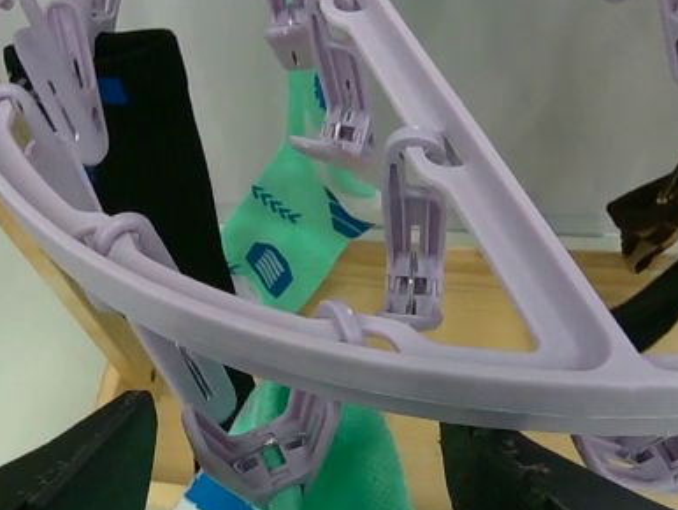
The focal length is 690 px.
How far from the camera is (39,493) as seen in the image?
8.5cm

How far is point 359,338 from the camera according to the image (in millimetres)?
115

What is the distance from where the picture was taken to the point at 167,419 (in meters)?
0.551

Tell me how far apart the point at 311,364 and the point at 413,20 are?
17.32 inches

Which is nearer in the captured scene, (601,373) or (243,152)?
(601,373)

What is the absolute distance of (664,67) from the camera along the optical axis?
0.520m

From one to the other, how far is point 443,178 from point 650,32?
0.443 metres

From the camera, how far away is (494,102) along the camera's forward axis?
0.562m

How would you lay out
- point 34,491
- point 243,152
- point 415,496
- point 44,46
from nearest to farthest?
point 34,491
point 44,46
point 415,496
point 243,152

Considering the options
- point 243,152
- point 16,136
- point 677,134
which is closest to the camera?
point 16,136

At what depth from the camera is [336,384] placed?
0.380 feet

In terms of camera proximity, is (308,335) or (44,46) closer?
(308,335)

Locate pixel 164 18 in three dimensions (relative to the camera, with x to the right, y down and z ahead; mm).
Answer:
(-131, -175, 518)

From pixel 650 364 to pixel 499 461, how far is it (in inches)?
1.11

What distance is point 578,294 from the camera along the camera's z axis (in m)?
0.113

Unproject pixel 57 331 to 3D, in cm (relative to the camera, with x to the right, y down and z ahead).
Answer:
(-26.2, 7.0, 61.6)

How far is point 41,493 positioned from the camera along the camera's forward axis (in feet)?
0.279

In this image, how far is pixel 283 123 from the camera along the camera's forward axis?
1.955 feet

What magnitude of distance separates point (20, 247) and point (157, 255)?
10.82 inches

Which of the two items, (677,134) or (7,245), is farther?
(7,245)

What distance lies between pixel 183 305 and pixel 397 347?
0.123 ft

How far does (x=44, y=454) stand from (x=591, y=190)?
0.600m

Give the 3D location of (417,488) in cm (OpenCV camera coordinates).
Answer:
(5.8, 17.4, 50.6)
